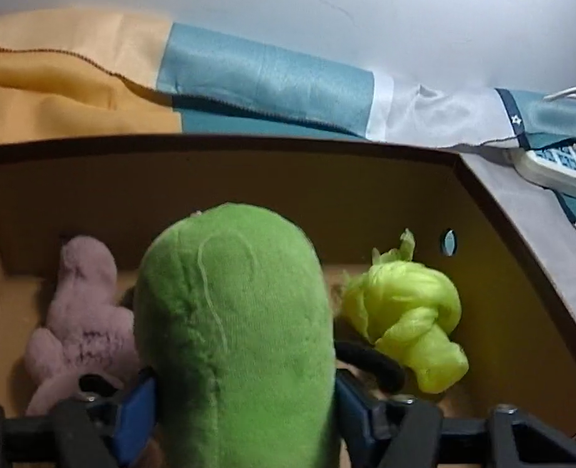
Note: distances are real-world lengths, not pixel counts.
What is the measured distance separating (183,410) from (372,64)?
0.516 m

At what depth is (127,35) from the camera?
426 millimetres

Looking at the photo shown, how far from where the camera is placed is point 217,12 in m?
0.463

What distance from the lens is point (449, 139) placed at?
530mm

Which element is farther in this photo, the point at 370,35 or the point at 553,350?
the point at 370,35

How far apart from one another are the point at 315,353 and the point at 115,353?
148 millimetres

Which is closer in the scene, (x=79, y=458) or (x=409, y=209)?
(x=79, y=458)

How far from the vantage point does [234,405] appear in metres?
0.106

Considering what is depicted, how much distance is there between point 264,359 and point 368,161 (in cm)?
21.5

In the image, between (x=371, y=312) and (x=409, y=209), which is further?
(x=409, y=209)

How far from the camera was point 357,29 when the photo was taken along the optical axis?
508 mm

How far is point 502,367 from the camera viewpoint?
261mm

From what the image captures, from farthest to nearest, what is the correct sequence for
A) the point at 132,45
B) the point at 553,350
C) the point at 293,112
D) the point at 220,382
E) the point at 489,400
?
the point at 293,112 > the point at 132,45 > the point at 489,400 > the point at 553,350 > the point at 220,382

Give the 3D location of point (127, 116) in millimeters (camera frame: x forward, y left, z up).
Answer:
(406, 147, 111)

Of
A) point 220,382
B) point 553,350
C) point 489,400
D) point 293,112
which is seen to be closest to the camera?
point 220,382

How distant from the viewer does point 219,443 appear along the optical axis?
0.104 metres

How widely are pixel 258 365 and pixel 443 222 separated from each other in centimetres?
25.3

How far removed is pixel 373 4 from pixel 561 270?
355 millimetres

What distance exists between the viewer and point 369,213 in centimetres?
33.0

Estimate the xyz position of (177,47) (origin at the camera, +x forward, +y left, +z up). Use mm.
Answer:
(441, 110, 192)

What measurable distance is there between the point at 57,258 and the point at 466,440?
0.919 feet

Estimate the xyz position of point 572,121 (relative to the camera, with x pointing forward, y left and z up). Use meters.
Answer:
(0.570, -0.413, 0.167)

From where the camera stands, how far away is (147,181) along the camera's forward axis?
0.886ft
